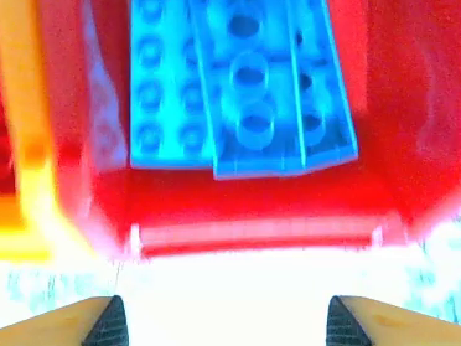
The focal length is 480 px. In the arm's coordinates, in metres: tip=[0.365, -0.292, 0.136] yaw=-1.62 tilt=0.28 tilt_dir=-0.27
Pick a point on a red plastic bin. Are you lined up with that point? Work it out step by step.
Red plastic bin: at (250, 229)
Going straight down, the gripper lands at: (210, 197)
Gap right in the image: about 0.014 m
Gap up in the image: about -0.010 m
Image right, in the arm's axes = (cos(yaw), sin(yaw)) = (cos(-1.62), sin(-1.62)) = (-0.049, -0.999)
Image up, in the arm's axes = (-sin(yaw), cos(yaw)) = (0.999, -0.049)
Move = gap right * image right + gap up * image up = 0.014 * (-0.049, -0.999) + (-0.010) * (0.999, -0.049) = (-0.011, -0.013) m
Target = tip + move = (0.365, -0.292) + (-0.011, -0.013) = (0.354, -0.305) m
Length of the move = sqrt((-0.011)^2 + (-0.013)^2) = 0.017 m
Lined up (within 0.02 m)? 0.017 < 0.02, so yes
